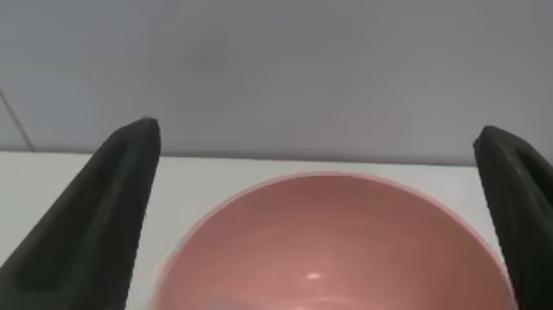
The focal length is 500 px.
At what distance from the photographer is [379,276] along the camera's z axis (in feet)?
0.825

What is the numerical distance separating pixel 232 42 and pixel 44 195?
169mm

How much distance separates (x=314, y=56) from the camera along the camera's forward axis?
286 mm

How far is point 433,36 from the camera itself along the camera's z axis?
0.892 feet

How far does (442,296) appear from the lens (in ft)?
0.769

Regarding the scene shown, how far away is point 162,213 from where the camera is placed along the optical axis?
32.2cm

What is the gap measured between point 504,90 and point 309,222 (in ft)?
0.474

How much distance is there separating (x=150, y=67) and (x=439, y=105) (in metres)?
0.176

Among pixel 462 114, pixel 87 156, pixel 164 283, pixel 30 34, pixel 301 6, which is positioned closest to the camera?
pixel 164 283

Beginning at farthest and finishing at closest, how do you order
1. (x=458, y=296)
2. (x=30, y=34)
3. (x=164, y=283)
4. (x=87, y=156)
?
(x=87, y=156) > (x=30, y=34) > (x=458, y=296) > (x=164, y=283)

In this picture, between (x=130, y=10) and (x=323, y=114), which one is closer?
(x=130, y=10)

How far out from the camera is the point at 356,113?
31.6 centimetres

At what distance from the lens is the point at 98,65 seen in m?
0.303

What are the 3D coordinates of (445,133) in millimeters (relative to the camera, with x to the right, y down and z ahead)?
(109, -14, 323)

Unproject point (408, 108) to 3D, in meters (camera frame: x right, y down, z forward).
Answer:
(0.081, -0.028, 0.310)

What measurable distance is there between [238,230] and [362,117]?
0.122 meters

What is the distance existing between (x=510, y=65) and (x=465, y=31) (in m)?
0.037

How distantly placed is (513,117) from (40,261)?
0.297 meters

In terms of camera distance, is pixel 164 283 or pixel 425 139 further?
pixel 425 139

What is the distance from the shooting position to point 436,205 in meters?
0.230

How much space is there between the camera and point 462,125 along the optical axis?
31.7 cm

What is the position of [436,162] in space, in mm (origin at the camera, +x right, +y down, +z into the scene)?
(109, 5, 342)
